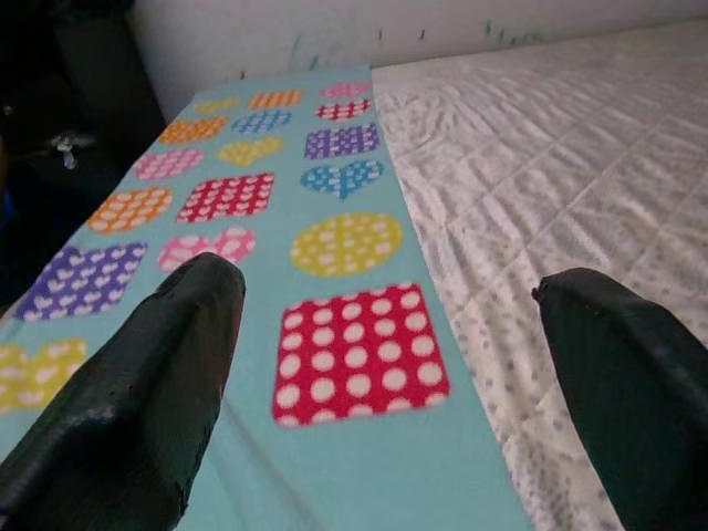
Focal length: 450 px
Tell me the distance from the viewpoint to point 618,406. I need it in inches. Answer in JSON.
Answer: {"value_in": 2.9}
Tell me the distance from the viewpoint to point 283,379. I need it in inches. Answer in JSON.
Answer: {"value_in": 14.6}
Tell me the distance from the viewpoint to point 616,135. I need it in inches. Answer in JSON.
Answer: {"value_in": 26.9}
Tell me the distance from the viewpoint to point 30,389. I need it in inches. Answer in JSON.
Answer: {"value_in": 15.8}
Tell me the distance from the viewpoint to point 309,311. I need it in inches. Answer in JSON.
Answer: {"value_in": 17.4}
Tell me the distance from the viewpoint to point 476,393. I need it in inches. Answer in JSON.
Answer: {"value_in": 13.3}
